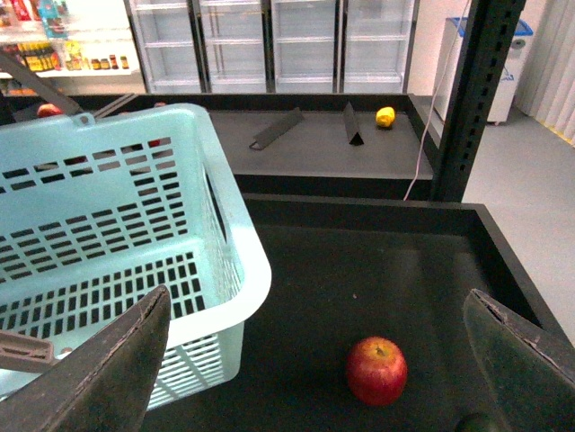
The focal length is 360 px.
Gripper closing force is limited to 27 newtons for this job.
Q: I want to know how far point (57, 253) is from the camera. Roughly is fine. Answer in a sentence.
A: Point (57, 253) sits about 44 centimeters away.
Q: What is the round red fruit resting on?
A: The round red fruit is resting on the black surface, to the right of the basket.
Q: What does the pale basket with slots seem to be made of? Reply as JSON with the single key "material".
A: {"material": "plastic"}
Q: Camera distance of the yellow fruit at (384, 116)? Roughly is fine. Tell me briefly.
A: Estimated at 128 centimeters.
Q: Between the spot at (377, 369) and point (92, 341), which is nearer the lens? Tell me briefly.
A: Going with point (92, 341).
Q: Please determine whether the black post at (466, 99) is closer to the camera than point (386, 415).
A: Nope.
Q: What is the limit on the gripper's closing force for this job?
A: The gripper's closing force is limited to 27 newtons.
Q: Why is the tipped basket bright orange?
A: The basket isn't orange; it is a pale mint green.
